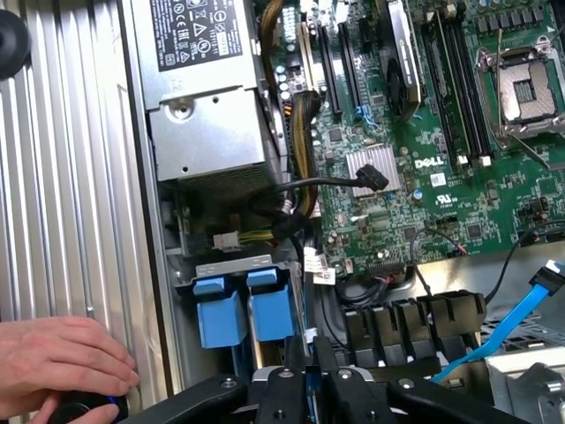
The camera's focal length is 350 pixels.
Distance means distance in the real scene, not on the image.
Question: What distance separates pixel (x=393, y=161) from pixel (x=247, y=359)? Round it. Tell me briefly.
Answer: I'd say 22 cm.

Question: What distance separates pixel (x=375, y=331) from pixel (x=336, y=239)? Round it. Tell me briefly.
Answer: I'd say 10 cm.

Question: What distance separates pixel (x=405, y=145) from pixel (x=146, y=147)? Round it. Tell me briefly.
Answer: I'd say 25 cm.

Question: distance camera pixel (x=393, y=161)
Round it. Tell me briefly.
Answer: Roughly 33 cm from the viewpoint.

Question: Tell me the distance between the camera and pixel (x=247, y=359). Round it. Tell me briefly.
Answer: That's 22 cm.

Question: Which is at less depth: pixel (x=336, y=239) or pixel (x=375, y=331)? Tell me briefly.
Answer: Pixel (x=375, y=331) is closer to the camera.

Question: Of the two, pixel (x=146, y=147) and pixel (x=405, y=145), which is closest to the camera? Tell me briefly.
Answer: It looks like pixel (x=146, y=147) is nearer.

